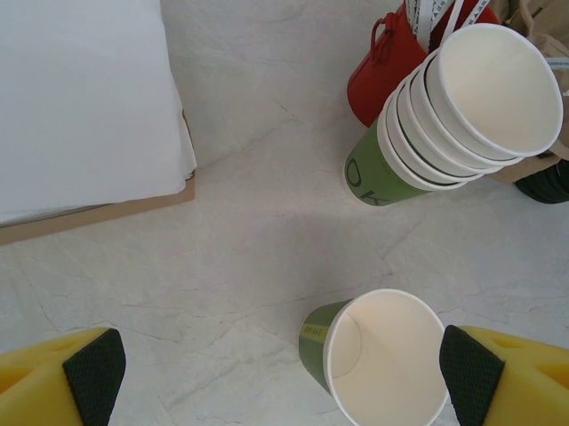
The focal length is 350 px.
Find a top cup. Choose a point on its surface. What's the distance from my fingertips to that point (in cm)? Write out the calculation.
Where the fingertips would meet: pixel (282, 346), depth ≈ 9.3 cm
Top cup: pixel (494, 93), depth ≈ 23.4 cm
Ahead = object depth - fingertip depth = 23.4 - 9.3 = 14.1 cm
Right of the fingertips ≈ 14.5 cm
Down from the fingertips ≈ -11.7 cm
Distance = sqrt(ahead^2 + right^2 + down^2) = sqrt(14.1^2 + 14.5^2 + (-11.7)^2) = 23.4 cm
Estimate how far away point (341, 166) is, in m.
0.364
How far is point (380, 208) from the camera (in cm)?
36.4
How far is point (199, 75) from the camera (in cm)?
35.0
